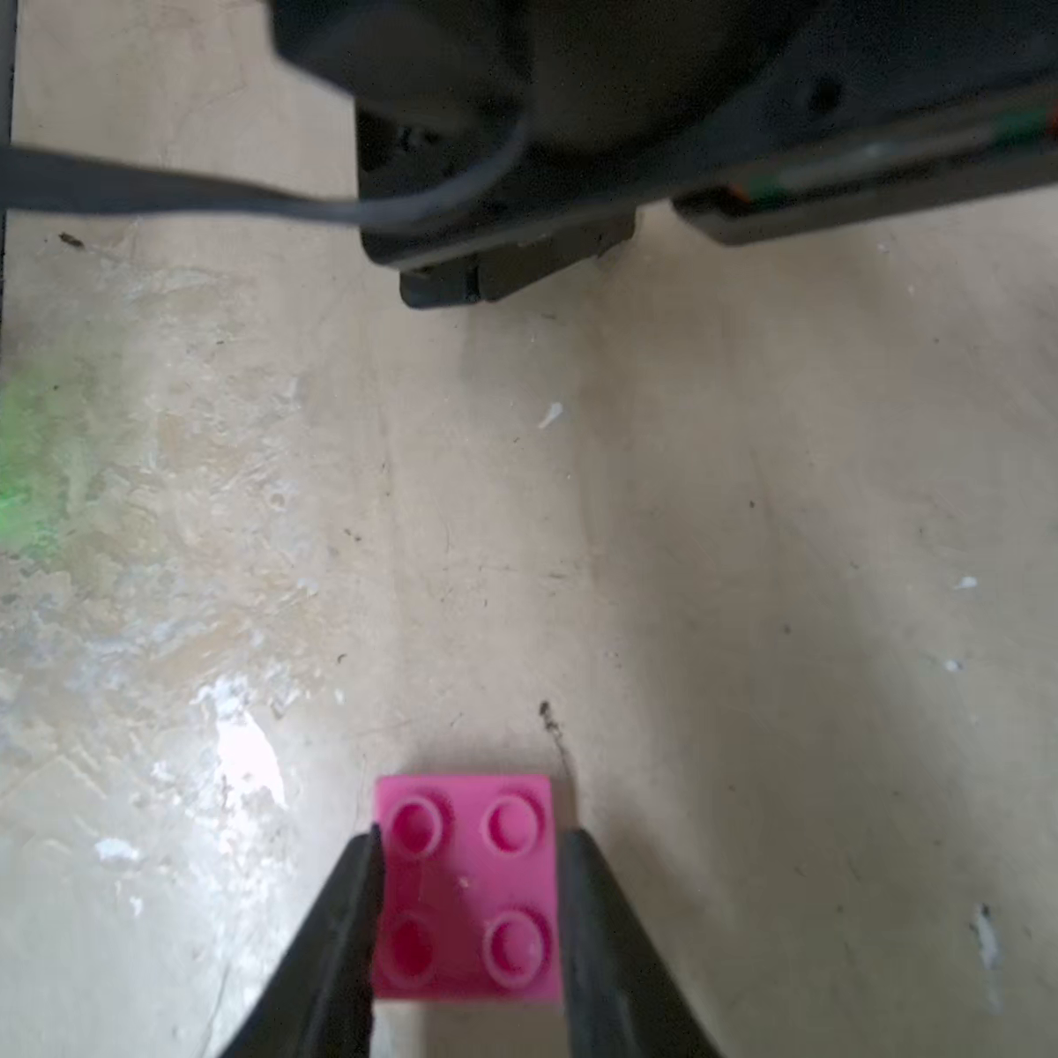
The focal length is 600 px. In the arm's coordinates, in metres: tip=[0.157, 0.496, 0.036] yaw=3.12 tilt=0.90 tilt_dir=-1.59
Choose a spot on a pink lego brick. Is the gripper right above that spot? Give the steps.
Pink lego brick: at (468, 889)
Going straight down, the gripper lands at: (467, 865)
Gap right in the picture ~ 0.001 m
Gap up in the picture ~ -0.003 m
Picture right, in the arm's axes = (cos(yaw), sin(yaw)) = (cos(3.12), sin(3.12)) = (-1.000, 0.022)
Picture up, in the arm's axes = (-sin(yaw), cos(yaw)) = (-0.022, -1.000)
Move = gap right * picture right + gap up * picture up = 0.001 * (-1.000, 0.022) + (-0.003) * (-0.022, -1.000) = (-0.001, 0.003) m
Target = tip + move = (0.157, 0.496) + (-0.001, 0.003) = (0.156, 0.499) m
Distance to move = sqrt((-0.001)**2 + 0.003**2) = 0.003 m
Lined up (within 0.02 m)? 0.003 < 0.02, so yes
